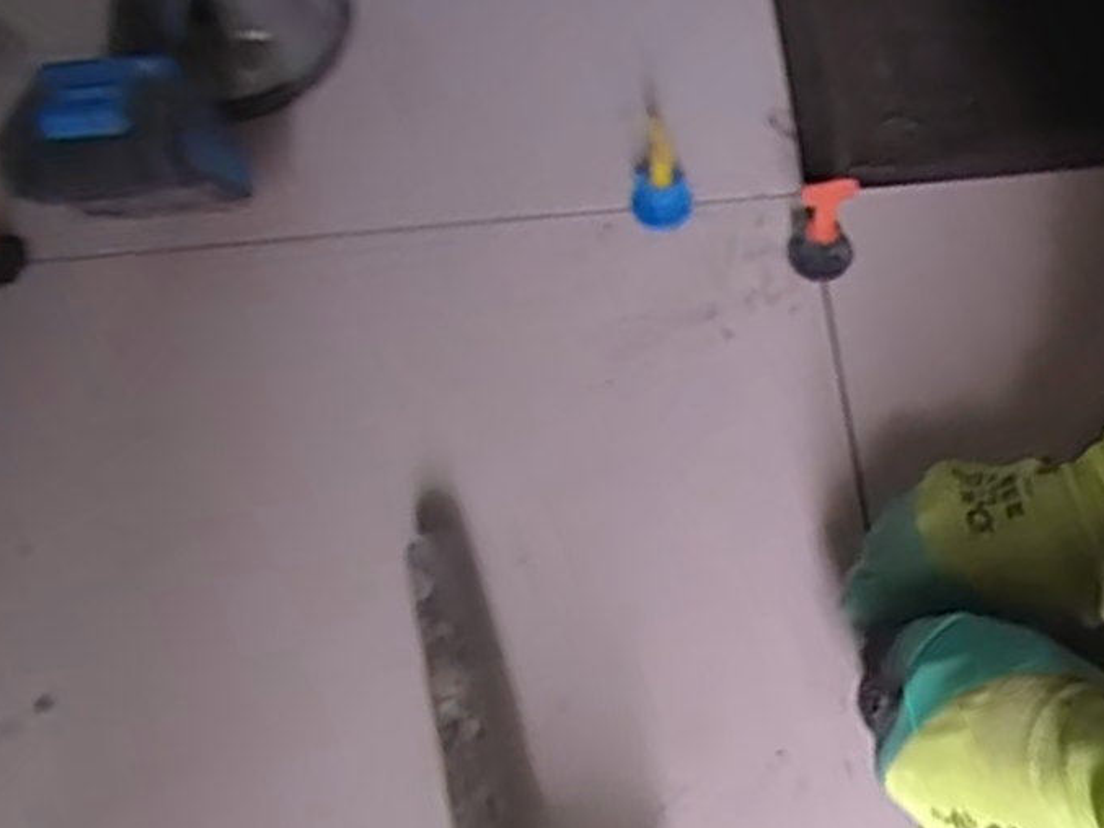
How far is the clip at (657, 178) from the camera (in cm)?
61.7
